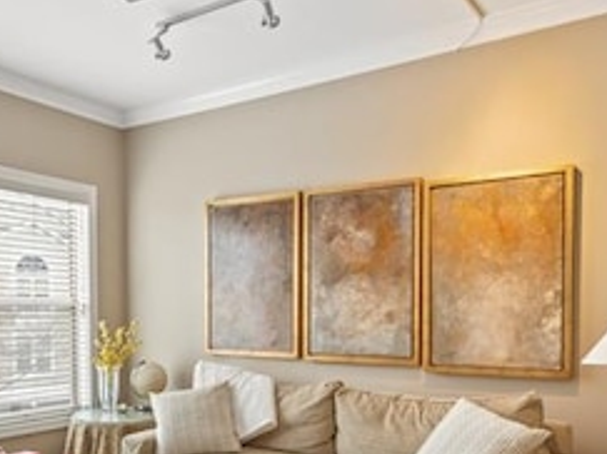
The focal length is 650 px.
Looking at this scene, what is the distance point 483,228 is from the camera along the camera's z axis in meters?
3.53

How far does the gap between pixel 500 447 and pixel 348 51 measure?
2365 mm

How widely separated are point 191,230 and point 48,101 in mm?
1262

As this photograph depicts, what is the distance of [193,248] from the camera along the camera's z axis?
4536mm

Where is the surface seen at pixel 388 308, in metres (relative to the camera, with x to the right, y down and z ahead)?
(0.45, 0.48, 3.74)

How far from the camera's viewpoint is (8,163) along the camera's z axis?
4.01 m

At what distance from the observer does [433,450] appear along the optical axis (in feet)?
9.78

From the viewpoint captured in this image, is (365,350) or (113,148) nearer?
(365,350)

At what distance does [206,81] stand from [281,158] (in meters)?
0.70

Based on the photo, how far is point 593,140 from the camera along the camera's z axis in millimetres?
3398

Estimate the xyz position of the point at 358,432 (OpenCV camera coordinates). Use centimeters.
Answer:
(28, 112, 346)

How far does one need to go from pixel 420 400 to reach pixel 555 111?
62.1 inches

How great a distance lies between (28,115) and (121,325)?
5.24 feet

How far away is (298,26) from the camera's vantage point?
3.65 m

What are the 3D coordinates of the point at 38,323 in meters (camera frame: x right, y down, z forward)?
(-1.79, 0.65, 4.15)

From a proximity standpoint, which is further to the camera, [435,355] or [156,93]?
[156,93]

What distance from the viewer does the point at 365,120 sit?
13.2 ft

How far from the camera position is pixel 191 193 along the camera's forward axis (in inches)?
181

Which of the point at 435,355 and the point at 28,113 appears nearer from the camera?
the point at 435,355

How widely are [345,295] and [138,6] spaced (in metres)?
1.90

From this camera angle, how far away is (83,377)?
14.4 feet
